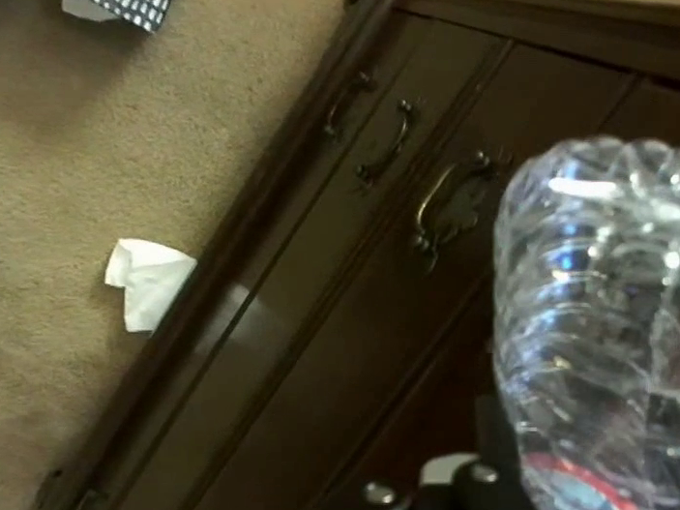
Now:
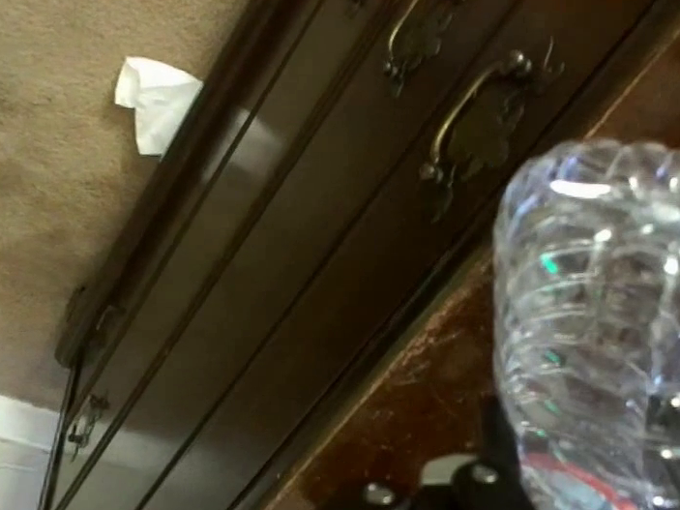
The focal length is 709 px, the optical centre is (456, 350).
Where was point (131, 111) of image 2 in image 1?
[120, 290]
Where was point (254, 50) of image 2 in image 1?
[251, 227]
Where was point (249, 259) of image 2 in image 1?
[266, 439]
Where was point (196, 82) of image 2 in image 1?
[189, 260]
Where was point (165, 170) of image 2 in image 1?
[155, 346]
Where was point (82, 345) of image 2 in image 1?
out of view
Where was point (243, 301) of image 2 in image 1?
[264, 486]
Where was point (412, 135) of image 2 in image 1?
[459, 306]
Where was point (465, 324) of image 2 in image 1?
out of view
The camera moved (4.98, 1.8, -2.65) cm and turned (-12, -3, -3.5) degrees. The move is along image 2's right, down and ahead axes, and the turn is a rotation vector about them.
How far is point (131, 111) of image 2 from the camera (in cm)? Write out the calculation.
Match in image 1: (120, 290)
Lens distortion: small
With the camera's turn undone = (120, 290) rotated by (12, 3, 3.5) degrees = (160, 119)
Disparity in x = 160 − 131 = 29 px
Pixels from centre = 160 − 456 = -296 px
Depth = (focal length × move right − pixels from centre × move ahead) / disparity = (709 × 4.98 − (-296) × (-2.65)) / 29 = (3530.82 − 784.4) / 29 = 2746.42 / 29 = 94.7 cm
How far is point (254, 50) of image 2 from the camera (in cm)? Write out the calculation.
Match in image 1: (251, 227)
Lens distortion: small
With the camera's turn undone = (251, 227) rotated by (12, 3, 3.5) degrees = (292, 57)
Disparity in x = 292 − 254 = 38 px
Pixels from centre = 292 − 456 = -164 px
Depth = (focal length × move right − pixels from centre × move ahead) / disparity = (709 × 4.98 − (-164) × (-2.65)) / 38 = (3530.82 − 434.6) / 38 = 3096.22 / 38 = 81.5 cm
